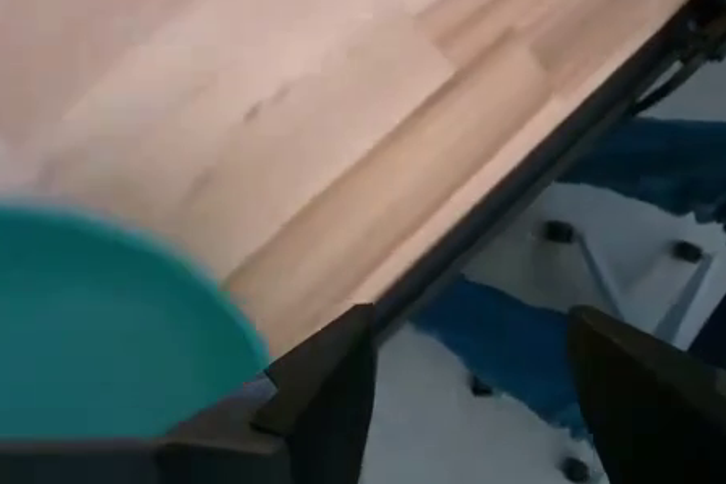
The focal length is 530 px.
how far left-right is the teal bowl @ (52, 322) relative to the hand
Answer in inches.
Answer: 6.3 inches left
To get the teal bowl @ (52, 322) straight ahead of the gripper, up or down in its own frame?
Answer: down
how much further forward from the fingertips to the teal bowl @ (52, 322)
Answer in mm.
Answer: 86 millimeters
